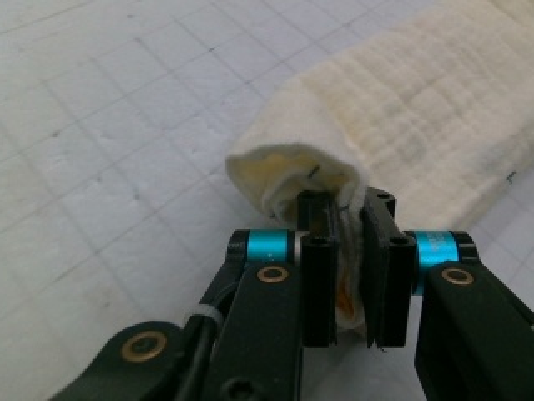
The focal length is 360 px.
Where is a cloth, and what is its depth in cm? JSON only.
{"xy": [428, 112], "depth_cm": 13.6}
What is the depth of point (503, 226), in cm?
13.1
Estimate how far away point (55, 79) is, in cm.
13.7
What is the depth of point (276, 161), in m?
0.095
